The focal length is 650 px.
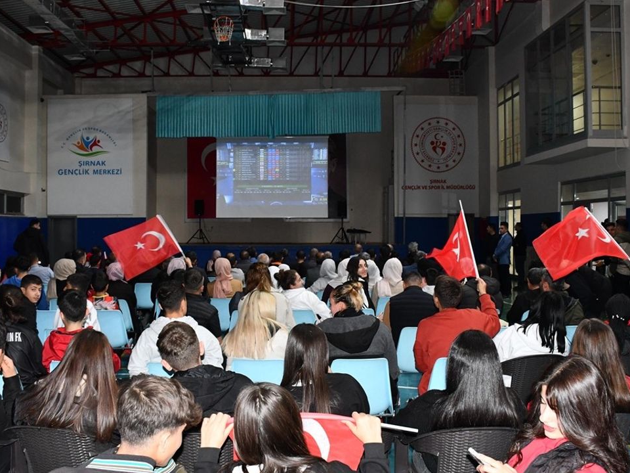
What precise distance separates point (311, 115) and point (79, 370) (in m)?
13.6

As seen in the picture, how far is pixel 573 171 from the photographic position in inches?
504

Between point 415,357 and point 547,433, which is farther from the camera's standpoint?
point 415,357

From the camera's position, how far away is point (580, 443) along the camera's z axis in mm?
1712

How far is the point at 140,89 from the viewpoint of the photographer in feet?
62.7

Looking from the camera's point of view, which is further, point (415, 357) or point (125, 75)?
point (125, 75)

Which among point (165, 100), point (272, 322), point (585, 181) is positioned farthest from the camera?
point (165, 100)

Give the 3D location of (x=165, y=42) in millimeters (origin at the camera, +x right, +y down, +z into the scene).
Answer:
(-3546, -4584, 15317)

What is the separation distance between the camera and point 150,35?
16996mm

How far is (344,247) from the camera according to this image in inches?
654

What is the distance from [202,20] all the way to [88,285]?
10895 millimetres

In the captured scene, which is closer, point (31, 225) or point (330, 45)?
point (31, 225)

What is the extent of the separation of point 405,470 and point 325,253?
6.45m

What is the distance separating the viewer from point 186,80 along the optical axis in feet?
62.8

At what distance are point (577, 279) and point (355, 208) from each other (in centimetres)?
1340

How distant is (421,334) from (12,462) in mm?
2387

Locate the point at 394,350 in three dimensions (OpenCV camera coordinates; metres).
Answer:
(0.49, 0.71, 4.05)

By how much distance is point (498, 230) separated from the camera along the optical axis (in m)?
16.4

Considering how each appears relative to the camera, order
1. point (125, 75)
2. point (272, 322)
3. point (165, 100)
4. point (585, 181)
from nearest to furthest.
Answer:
point (272, 322) → point (585, 181) → point (165, 100) → point (125, 75)

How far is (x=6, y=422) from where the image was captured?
2.56 meters

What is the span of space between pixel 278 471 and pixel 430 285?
502 centimetres

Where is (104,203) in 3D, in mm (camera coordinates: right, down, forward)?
(-5369, -843, 16467)

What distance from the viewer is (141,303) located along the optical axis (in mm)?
7865
